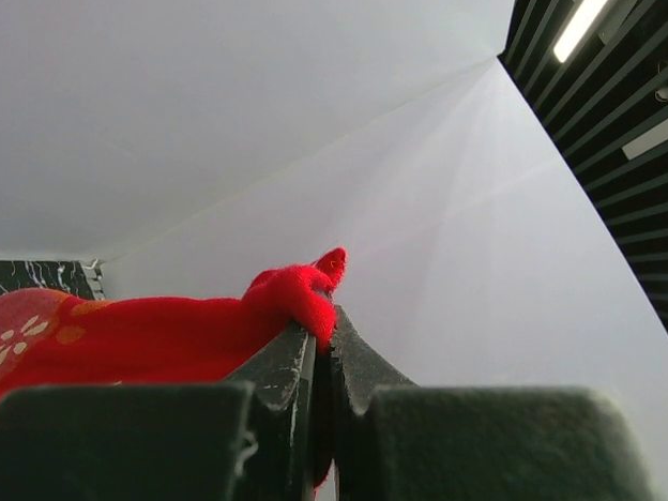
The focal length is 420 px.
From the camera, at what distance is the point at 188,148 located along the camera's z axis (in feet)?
2.247

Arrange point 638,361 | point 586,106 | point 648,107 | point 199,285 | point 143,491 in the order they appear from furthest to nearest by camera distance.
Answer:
point 586,106, point 648,107, point 199,285, point 638,361, point 143,491

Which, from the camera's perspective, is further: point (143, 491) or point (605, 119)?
point (605, 119)

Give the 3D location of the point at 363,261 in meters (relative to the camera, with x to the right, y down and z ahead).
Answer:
(0.058, 0.022, 0.828)

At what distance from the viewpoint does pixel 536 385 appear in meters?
0.734

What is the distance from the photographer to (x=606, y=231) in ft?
2.428

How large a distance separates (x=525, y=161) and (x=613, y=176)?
2.295 metres

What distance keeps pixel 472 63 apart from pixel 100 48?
0.670 meters

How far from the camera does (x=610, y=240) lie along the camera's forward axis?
73.7cm

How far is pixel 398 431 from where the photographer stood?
30 mm

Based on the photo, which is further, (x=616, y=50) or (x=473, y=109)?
(x=616, y=50)

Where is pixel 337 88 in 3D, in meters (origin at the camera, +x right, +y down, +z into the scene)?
(0.006, -0.273, 0.707)

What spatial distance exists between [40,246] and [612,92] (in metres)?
2.751

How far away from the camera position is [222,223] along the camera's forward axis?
91.7 cm

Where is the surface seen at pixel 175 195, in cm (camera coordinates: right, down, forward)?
(-31.0, -10.7, 81.2)

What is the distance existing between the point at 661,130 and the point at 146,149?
8.098 ft

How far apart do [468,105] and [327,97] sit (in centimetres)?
28.8

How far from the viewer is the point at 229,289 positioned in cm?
89.7

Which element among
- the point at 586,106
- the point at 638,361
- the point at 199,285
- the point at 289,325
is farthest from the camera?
the point at 586,106

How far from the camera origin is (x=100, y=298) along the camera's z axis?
90.1 cm

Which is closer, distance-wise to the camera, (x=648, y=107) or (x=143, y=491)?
(x=143, y=491)

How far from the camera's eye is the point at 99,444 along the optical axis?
30mm

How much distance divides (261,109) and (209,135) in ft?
0.309
